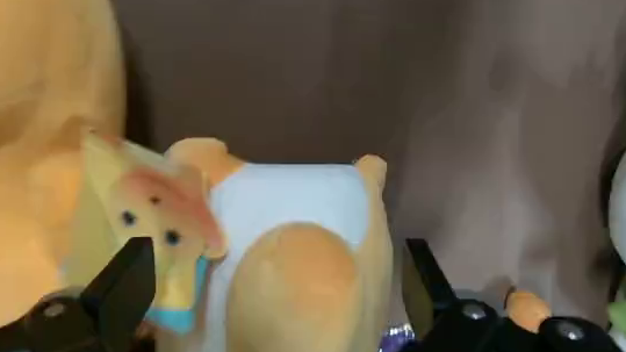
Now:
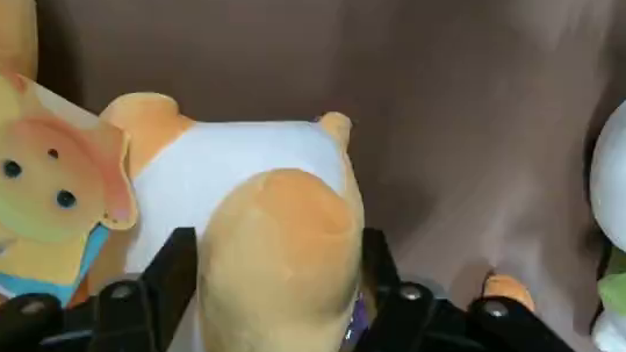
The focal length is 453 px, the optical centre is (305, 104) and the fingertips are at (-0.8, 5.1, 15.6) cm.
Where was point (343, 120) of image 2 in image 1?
[378, 162]
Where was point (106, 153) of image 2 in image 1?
[193, 194]
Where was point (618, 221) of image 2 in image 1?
out of view
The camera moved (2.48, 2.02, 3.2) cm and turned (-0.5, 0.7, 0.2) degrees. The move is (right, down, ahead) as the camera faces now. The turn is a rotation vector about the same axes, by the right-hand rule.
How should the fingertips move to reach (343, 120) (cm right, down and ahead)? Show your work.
Match in image 1: (378, 162)
Lens distortion: small
Corrected for the turn = (378, 162) rotated by (0.5, -0.7, -0.2) degrees = (372, 158)
Shift in y = 158 - 120 = 38 px
Pixels from centre = 158 - 104 = 54 px
Depth = (focal length * move down - pixels from centre * move ahead) / shift = (453 * 2.02 - 54 * 3.2) / 38 = (915.06 - 172.8) / 38 = 742.26 / 38 = 19.5 cm
Right of the camera = (x - centre x) * depth / focal length = (343 - 305) * 19.5 / 453 = 1.6 cm
Down from the camera = (y - centre y) * depth / focal length = (120 - 104) * 19.5 / 453 = 0.7 cm
Offset = (right, down, depth) - fingertips = (1.6, 0.7, 19.5) - (-0.8, 5.1, 15.6) = (2.4, -4.4, 3.9) cm
Between the fingers? no
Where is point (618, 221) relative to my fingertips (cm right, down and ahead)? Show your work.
Match in image 1: out of view, so can't triangulate
Depth: about 28.2 cm
Right of the camera: about 19.8 cm
Down from the camera: about 7.4 cm
Offset = (right, down, depth) - fingertips = (19.8, 7.4, 28.2) - (-0.8, 5.1, 15.6) = (20.6, 2.3, 12.6) cm
Between the fingers? no
